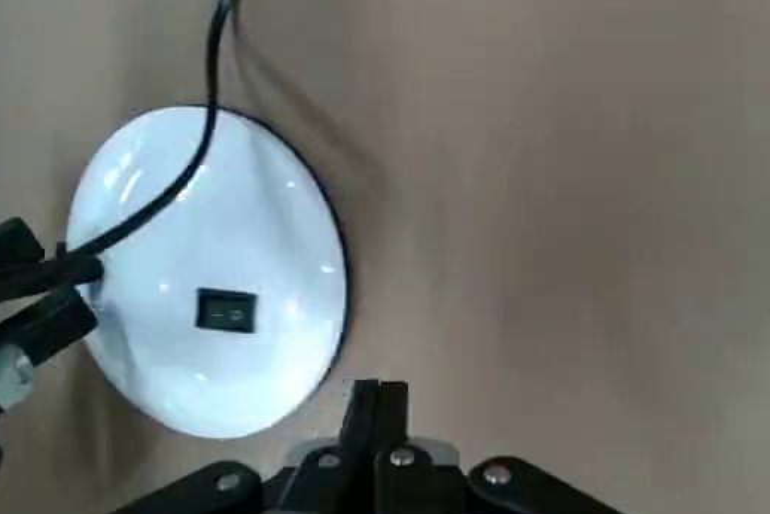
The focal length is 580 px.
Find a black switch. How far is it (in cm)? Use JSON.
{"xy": [227, 312], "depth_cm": 23.0}
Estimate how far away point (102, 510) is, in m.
0.286
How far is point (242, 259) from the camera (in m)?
0.225
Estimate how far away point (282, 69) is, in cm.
22.6
